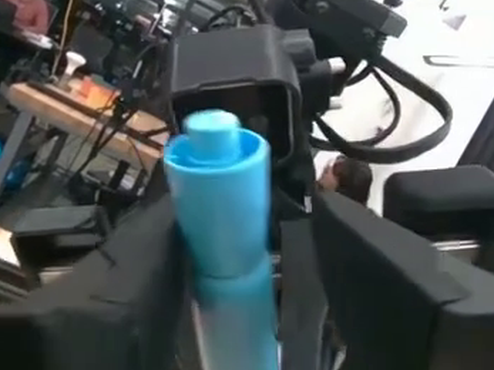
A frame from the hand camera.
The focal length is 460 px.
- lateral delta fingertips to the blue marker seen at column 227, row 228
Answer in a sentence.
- Centering the tool tip on the blue marker seen at column 227, row 228 calls for a sideways translation of 0.7 centimetres to the left.
